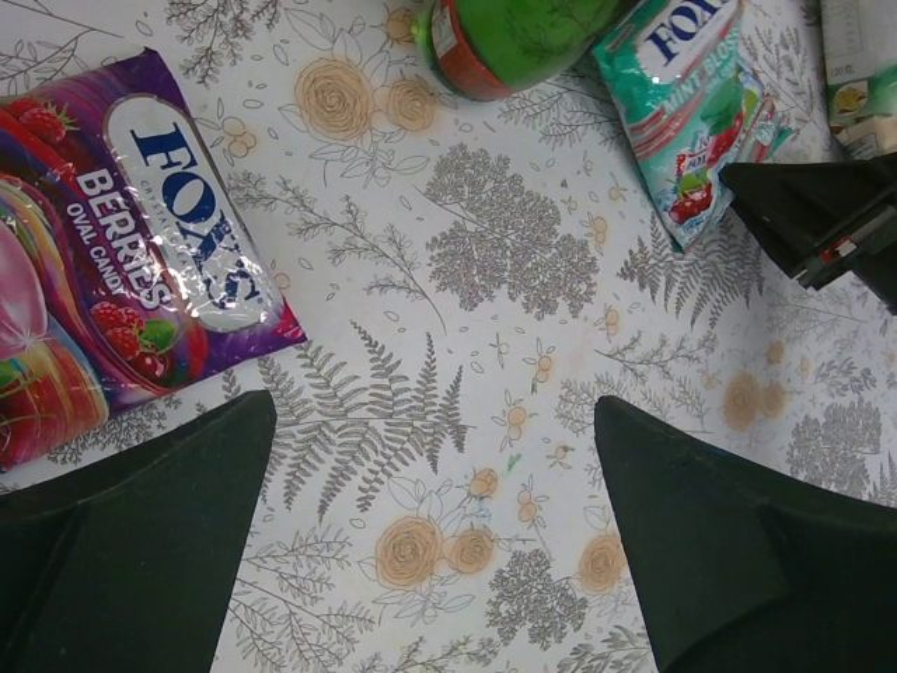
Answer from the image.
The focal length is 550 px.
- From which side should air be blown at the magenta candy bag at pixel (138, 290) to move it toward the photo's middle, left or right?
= left
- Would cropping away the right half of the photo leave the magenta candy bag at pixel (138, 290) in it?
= yes
